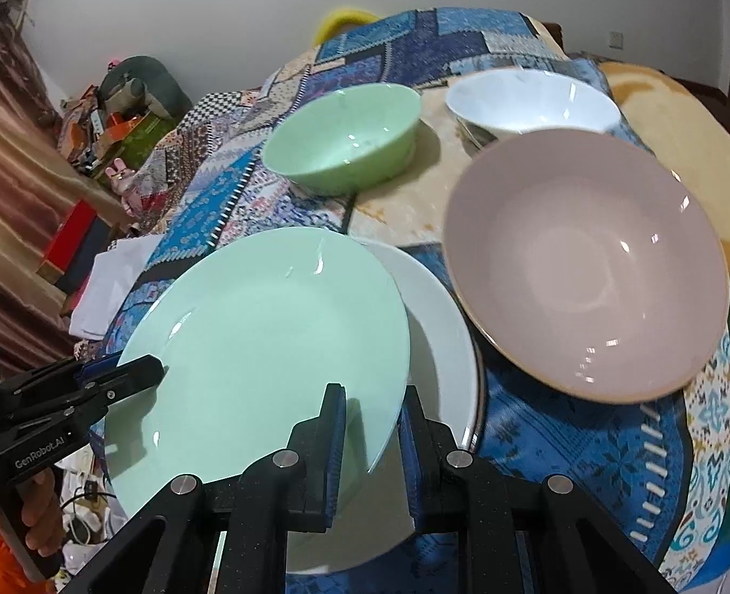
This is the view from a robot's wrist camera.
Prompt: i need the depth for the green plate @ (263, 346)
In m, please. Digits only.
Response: 0.159

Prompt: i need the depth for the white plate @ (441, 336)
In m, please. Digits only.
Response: 0.153

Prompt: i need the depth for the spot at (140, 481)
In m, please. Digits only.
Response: 0.125

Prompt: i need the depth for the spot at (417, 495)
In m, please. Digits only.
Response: 0.067

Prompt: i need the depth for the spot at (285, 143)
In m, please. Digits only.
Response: 0.288

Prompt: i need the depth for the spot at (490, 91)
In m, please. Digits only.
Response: 0.249

